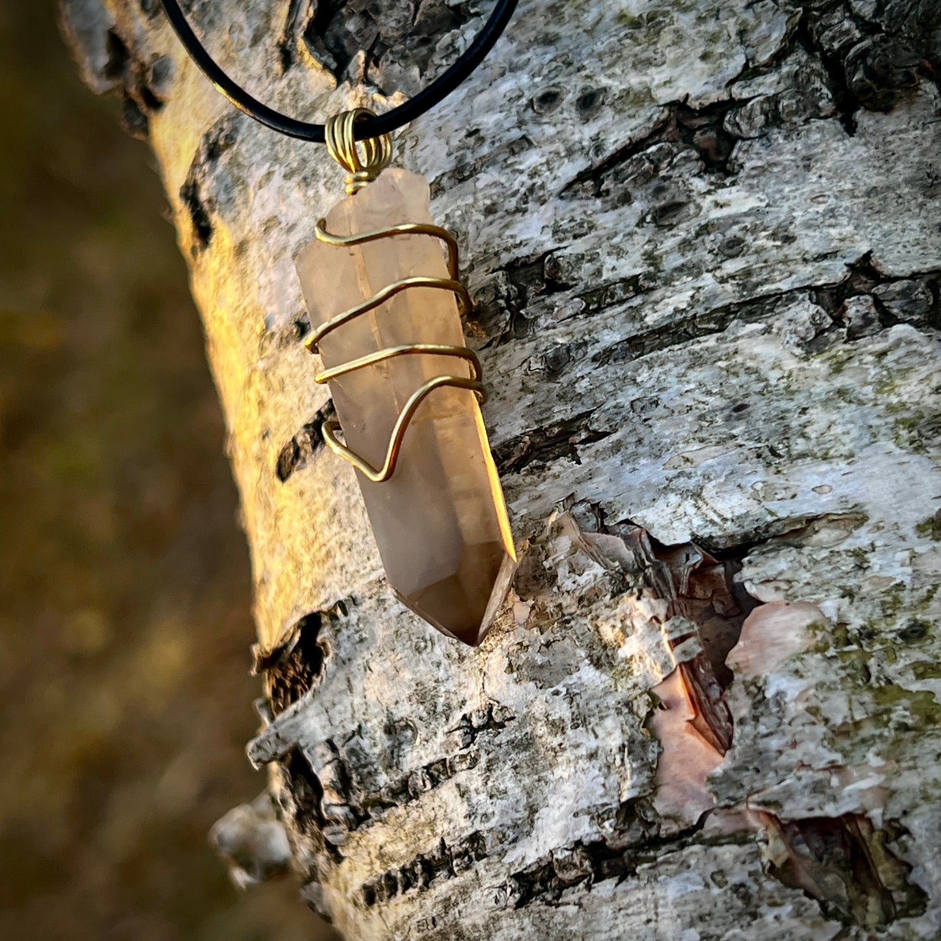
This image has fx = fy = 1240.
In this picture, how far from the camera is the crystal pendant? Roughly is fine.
13 cm.
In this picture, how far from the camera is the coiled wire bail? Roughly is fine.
13 cm.
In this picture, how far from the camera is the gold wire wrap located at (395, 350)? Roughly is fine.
13 cm.
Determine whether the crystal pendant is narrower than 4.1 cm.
Yes.
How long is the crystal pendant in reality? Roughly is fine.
5 cm.
